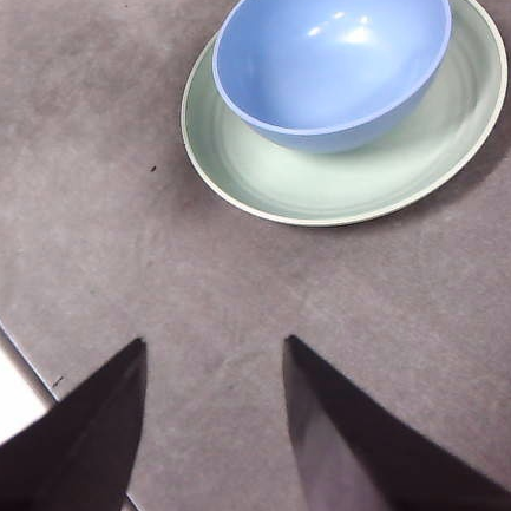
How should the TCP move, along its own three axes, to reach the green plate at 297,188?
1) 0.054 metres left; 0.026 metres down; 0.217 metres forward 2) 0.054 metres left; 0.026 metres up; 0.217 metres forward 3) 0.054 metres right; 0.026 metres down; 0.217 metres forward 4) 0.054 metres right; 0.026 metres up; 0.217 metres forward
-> 3
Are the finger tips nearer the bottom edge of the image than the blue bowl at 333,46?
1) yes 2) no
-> 1
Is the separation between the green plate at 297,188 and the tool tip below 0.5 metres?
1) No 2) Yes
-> 2
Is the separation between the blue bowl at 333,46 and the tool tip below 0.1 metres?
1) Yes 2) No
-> 2
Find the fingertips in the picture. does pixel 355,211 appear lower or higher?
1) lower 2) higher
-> 2
